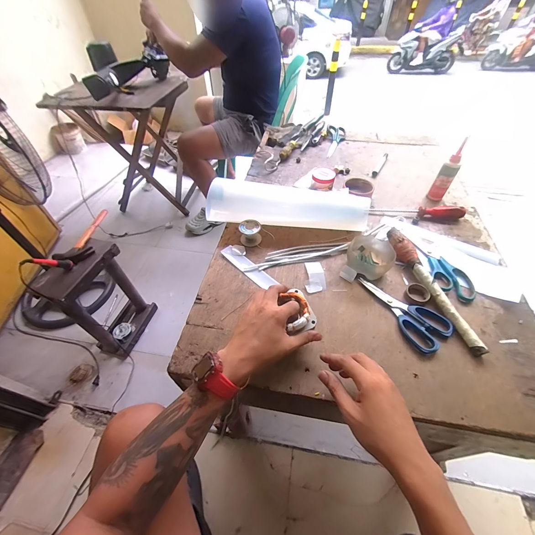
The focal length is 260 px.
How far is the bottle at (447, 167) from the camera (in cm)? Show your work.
Edges: (467, 136), (431, 201)
Real size parallel to the image plane ≈ 18.9 cm
Size in pixels = √((467 - 431)² + (201 - 136)²) = 74 px
Distance = focal length × real size / size in pixels = 260 × 18.9 / 74 = 66.4 cm
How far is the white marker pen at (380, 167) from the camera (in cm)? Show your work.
Edges: (388, 153), (372, 178)
Real size parallel to the image plane ≈ 9.3 cm
Size in pixels = √((388 - 372)² + (178 - 153)²) = 30 px
Distance = focal length × real size / size in pixels = 260 × 9.3 / 30 = 80.6 cm
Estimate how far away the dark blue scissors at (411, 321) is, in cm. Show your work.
Edges: (359, 277), (438, 350)
Real size parallel to the image plane ≈ 20.5 cm
Size in pixels = √((438 - 359)² + (350 - 277)²) = 108 px
Distance = focal length × real size / size in pixels = 260 × 20.5 / 108 = 49.4 cm
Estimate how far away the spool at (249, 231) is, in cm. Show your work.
Edges: (249, 219), (249, 247)
Real size parallel to the image plane ≈ 6.4 cm
Size in pixels = 247 - 219 = 28 px
Distance = focal length × real size / size in pixels = 260 × 6.4 / 28 = 59.4 cm
